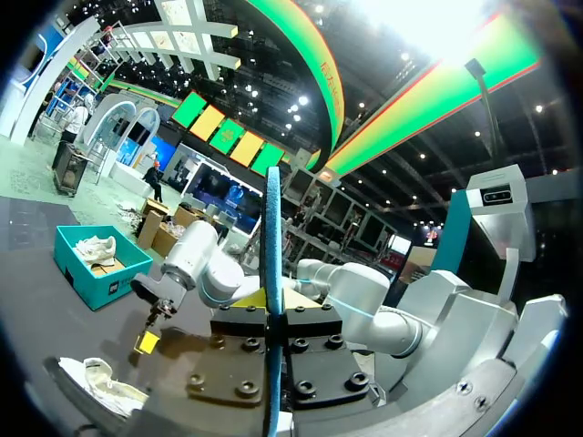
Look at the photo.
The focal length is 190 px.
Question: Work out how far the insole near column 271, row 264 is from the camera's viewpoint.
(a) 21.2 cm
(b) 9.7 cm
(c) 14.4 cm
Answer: (b)

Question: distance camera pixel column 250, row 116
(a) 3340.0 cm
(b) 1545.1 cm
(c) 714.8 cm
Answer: (c)

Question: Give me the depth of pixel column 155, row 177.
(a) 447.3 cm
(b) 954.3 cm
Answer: (a)

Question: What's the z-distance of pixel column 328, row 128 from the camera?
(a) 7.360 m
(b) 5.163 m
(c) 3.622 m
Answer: (b)

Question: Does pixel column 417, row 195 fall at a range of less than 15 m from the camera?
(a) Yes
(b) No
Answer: (a)

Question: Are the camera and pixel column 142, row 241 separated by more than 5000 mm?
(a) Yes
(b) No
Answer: (b)

